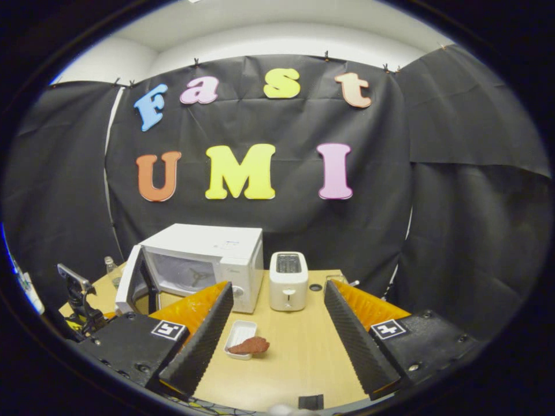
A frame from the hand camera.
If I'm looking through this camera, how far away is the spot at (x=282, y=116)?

83.2 cm

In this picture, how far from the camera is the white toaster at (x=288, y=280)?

53.0 cm

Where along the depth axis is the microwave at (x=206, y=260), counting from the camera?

50.0 cm

